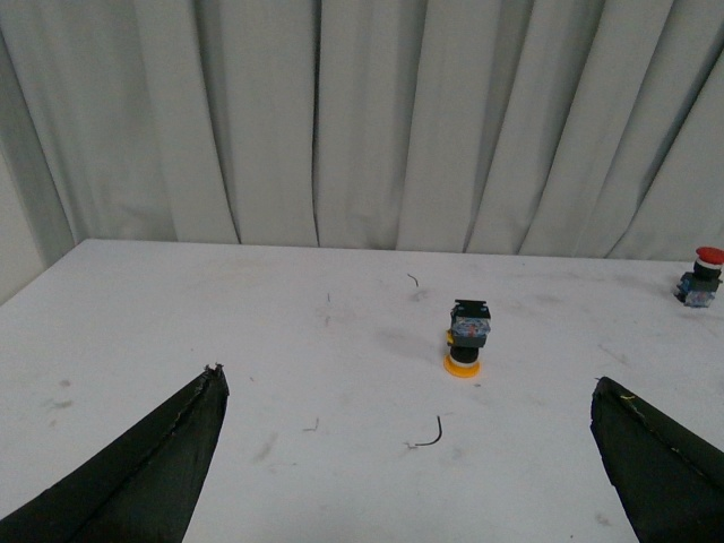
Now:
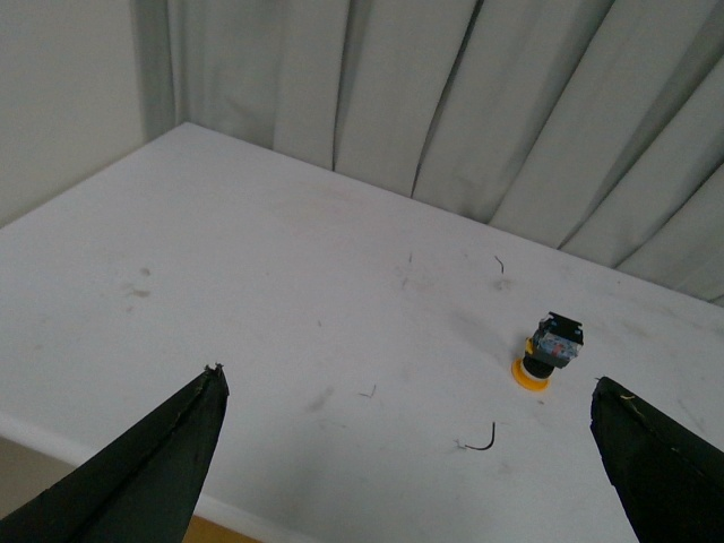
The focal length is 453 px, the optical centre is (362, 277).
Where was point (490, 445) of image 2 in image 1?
[439, 437]
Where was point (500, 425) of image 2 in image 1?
[445, 417]
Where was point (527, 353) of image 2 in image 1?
[450, 344]
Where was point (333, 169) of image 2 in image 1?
[239, 242]
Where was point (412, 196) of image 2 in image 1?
[319, 245]
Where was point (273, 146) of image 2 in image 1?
[176, 238]
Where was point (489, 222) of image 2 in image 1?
[395, 247]
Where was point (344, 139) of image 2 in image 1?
[240, 212]
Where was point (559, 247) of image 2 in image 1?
[463, 250]
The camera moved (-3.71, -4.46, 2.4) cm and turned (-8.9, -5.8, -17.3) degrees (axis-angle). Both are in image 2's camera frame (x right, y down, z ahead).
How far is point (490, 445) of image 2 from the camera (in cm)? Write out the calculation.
Match in image 1: (439, 437)
Lens distortion: small
Corrected for the turn = (439, 437) rotated by (8.9, 5.8, 17.3) degrees = (442, 386)
Disparity in y = 386 - 445 = -59 px
Pixels from centre = 386 - 277 = 109 px
Depth = (focal length * move down - pixels from centre * move ahead) / disparity = (453 * (-4.46) - 109 * 2.4) / (-59) = (-2020.38 - 261.6) / (-59) = -2281.98 / (-59) = 38.7 cm
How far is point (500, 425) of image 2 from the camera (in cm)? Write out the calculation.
Match in image 1: (445, 417)
Lens distortion: small
Corrected for the turn = (445, 417) rotated by (8.9, 5.8, 17.3) degrees = (454, 370)
Disparity in y = 370 - 425 = -55 px
Pixels from centre = 370 - 277 = 93 px
Depth = (focal length * move down - pixels from centre * move ahead) / disparity = (453 * (-4.46) - 93 * 2.4) / (-55) = (-2020.38 - 223.2) / (-55) = -2243.58 / (-55) = 40.8 cm
